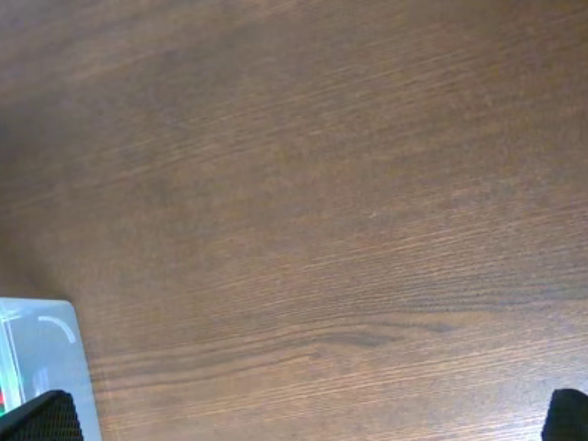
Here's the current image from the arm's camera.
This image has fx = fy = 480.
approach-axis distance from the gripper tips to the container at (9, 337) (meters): 0.182
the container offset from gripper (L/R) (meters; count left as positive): +0.192
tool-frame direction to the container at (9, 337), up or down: down
